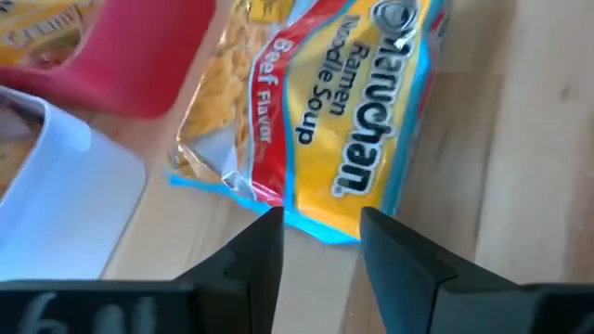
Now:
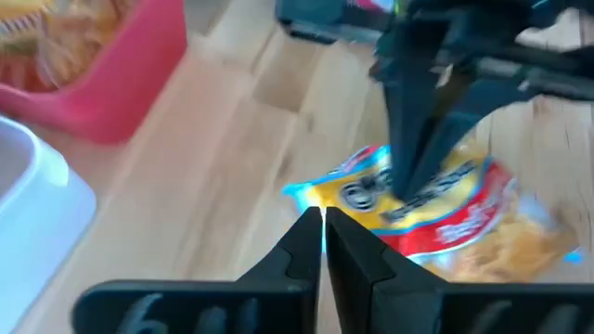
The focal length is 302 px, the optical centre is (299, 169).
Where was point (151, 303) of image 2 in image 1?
on the gripper
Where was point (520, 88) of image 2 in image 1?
out of view
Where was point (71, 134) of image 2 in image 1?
[124, 115]
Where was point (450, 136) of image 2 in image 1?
moved
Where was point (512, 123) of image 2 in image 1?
out of view
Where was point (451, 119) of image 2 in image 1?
moved
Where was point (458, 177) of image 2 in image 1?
moved
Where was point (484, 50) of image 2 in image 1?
out of view
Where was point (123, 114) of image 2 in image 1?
[152, 82]
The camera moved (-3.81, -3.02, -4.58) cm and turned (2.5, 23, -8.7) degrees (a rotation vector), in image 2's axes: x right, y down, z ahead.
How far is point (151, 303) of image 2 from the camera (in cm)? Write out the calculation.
Match in image 1: it moves with the camera, so can't triangulate
Estimated depth ≈ 3.5 cm
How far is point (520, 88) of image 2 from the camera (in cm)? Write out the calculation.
Match in image 1: out of view, so can't triangulate
Estimated depth ≈ 13.6 cm
